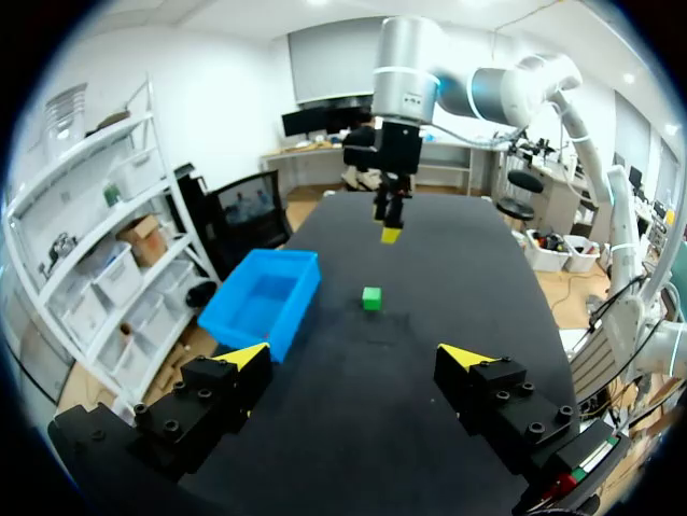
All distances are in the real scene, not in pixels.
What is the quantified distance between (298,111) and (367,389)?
3.43 meters

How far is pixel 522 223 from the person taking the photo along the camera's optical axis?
176.0 centimetres

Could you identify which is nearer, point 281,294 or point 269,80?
point 281,294

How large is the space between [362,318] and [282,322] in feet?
0.48

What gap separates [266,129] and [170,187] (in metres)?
2.02

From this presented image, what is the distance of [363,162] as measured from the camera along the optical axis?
0.32 m

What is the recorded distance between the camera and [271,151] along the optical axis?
276.4 cm

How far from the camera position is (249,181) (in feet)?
3.50

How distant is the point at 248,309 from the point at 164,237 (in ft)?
3.64

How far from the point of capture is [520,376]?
0.06 metres

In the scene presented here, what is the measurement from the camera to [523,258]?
0.48 metres

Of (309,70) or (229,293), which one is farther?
(309,70)

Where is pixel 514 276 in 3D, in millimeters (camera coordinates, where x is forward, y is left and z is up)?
(435, -411, -42)

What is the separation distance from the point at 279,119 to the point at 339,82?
1.06 meters

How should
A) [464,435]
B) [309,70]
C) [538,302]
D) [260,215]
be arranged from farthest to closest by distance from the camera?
1. [309,70]
2. [260,215]
3. [538,302]
4. [464,435]

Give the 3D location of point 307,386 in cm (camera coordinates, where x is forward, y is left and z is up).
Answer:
(30.4, 5.7, -19.4)

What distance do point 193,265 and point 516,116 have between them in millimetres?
1703

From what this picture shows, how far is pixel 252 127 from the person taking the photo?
7.641ft

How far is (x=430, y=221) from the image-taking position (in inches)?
26.93

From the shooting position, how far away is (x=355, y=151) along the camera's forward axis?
0.31 meters

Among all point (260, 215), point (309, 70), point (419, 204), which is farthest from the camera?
point (309, 70)

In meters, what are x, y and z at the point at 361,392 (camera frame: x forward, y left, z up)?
(0.288, -0.024, -0.195)

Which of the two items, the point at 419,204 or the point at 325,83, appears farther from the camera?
the point at 325,83
